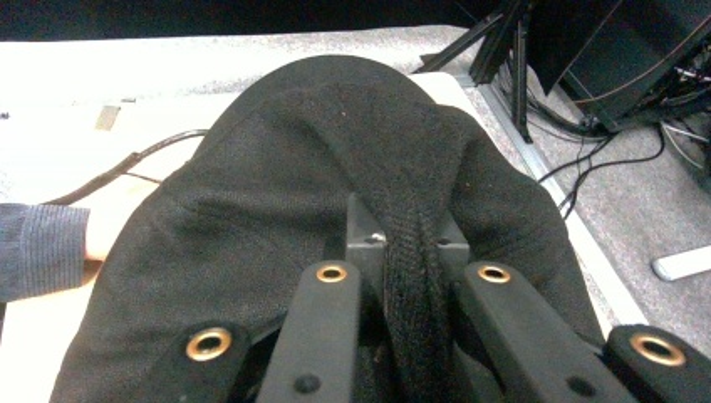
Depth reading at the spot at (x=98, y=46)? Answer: That's 1.20m.
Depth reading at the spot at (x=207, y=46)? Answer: That's 1.28m.
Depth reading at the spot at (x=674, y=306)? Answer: That's 1.14m.
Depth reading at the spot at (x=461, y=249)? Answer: That's 0.08m.
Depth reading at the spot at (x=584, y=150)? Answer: That's 1.45m.
